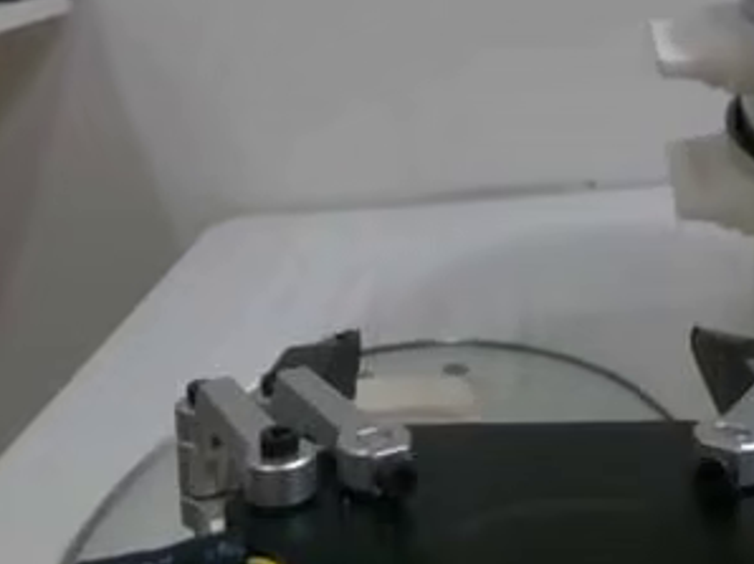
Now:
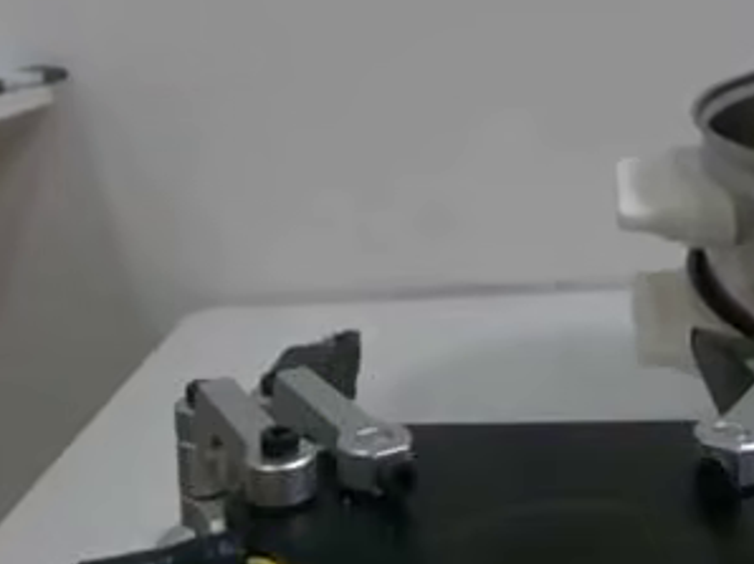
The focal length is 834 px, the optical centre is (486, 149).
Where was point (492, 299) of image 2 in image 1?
[517, 201]
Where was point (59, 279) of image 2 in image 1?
[85, 193]
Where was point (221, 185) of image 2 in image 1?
[242, 93]
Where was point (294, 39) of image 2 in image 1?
out of view
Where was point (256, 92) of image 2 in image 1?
out of view
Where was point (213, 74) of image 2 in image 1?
out of view
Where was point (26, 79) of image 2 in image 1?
out of view
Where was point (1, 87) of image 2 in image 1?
out of view
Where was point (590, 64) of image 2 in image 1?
out of view
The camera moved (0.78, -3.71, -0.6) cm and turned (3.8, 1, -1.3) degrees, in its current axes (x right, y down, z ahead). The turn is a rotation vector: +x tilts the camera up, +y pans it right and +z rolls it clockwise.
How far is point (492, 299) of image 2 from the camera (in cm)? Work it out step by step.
Same point in image 1: (517, 201)
Lens distortion: small
Without the rotation = (517, 201) rotated by (-3.8, -1, 1.3) degrees = (501, 257)
Parallax in y = 257 − 299 = -42 px
Pixels from centre = 257 − 149 = 108 px
Depth = (focal length × move down − pixels from centre × move ahead) / parallax = (834 × (-3.71) − 108 × (-0.6)) / (-42) = (-3094.14 − (-64.8)) / (-42) = -3029.34 / (-42) = 72.1 cm
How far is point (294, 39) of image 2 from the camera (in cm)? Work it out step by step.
Same point in image 1: out of view, so can't triangulate
Depth by eye ≈ 67.5 cm
